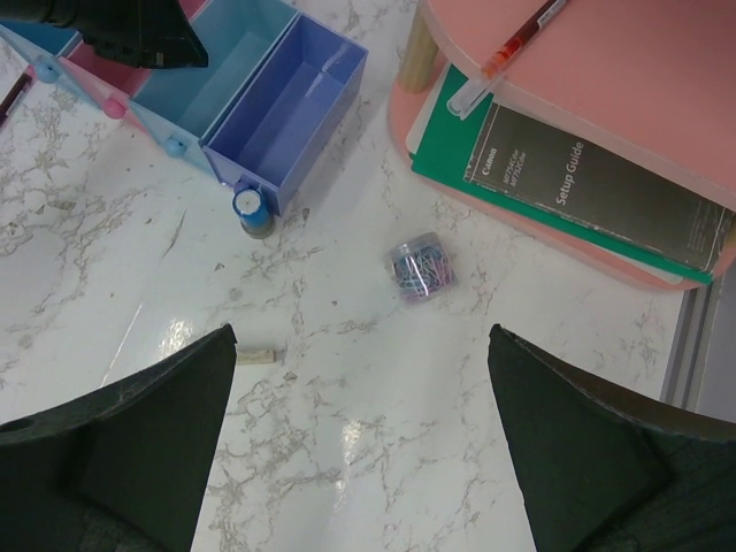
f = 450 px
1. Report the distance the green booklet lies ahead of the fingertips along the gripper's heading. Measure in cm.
Roughly 31.5cm.
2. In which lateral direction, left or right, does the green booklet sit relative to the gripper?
Right.
